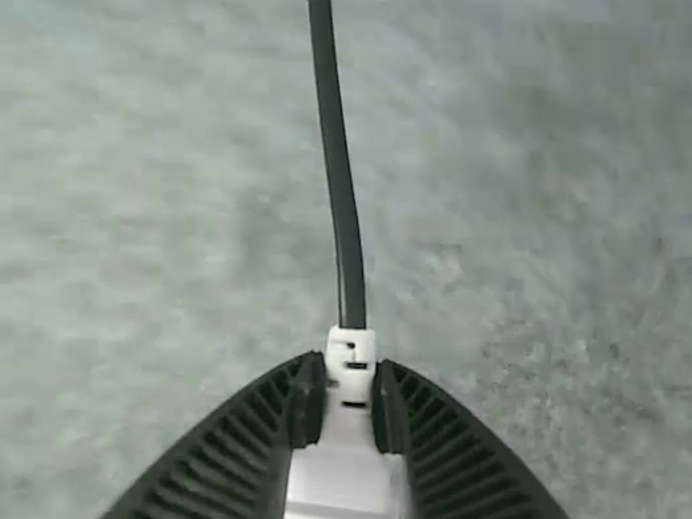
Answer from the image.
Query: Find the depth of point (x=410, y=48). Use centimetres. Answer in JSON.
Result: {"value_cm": 22.0}
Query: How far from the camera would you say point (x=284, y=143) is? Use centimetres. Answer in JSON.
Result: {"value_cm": 22.5}
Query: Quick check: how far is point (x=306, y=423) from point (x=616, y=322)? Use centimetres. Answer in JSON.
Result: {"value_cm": 16.1}
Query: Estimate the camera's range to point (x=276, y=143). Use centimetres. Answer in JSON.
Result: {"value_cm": 22.5}
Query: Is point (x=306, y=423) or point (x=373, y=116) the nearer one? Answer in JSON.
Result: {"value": "point (x=306, y=423)"}
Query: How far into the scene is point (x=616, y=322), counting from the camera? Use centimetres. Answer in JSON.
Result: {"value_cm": 22.7}
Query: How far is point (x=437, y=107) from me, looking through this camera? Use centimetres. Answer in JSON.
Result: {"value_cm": 22.2}
